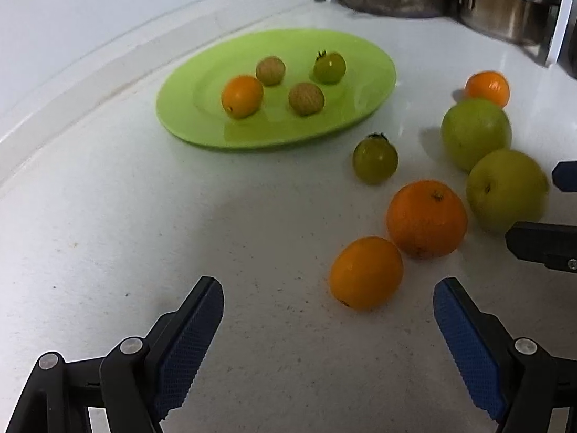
> In the image, should the green tomato @ (330, 66) move up or down to reach the green plate @ (206, 132)?
down
> if the fingers only open to 4 cm, is the green tomato @ (330, 66) too wide for them? (Y/N)
N
> Horizontally, relative to the green tomato @ (330, 66), is the green plate @ (206, 132) left or right in the picture?
left
